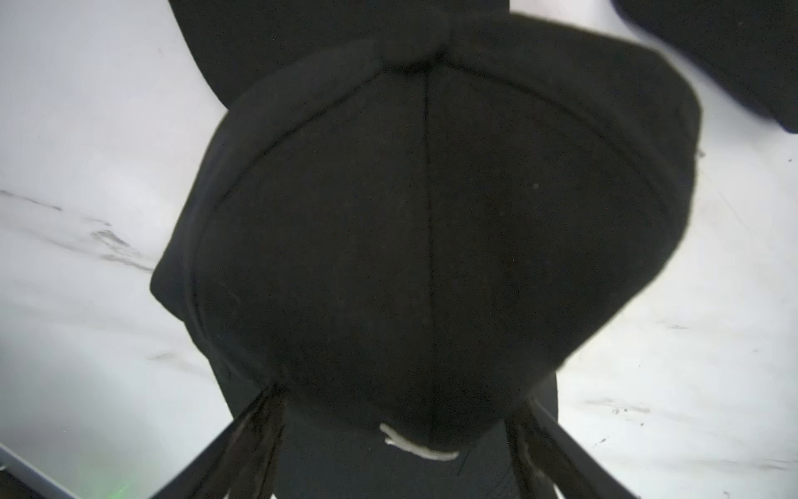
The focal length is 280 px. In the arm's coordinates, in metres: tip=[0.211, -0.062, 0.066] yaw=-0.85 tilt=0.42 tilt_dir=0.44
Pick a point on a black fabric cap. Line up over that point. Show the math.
Black fabric cap: pixel (727, 38)
Going straight down, the gripper lands at: (383, 335)
Error right in the image ~ 0.161 m
Error up in the image ~ 0.138 m
Image right, in the arm's axes = (cos(yaw), sin(yaw)) = (cos(-0.85), sin(-0.85)) = (0.660, -0.751)
Image up, in the arm's axes = (-sin(yaw), cos(yaw)) = (0.751, 0.660)
Move = error right * image right + error up * image up = 0.161 * (0.660, -0.751) + 0.138 * (0.751, 0.660) = (0.210, -0.030) m
New position = tip + move = (0.211, -0.062) + (0.210, -0.030) = (0.421, -0.092) m
Distance to move = sqrt(0.210**2 + (-0.030)**2) = 0.212 m
Lined up before the move (within 0.02 m)? 0.212 >= 0.02, so no
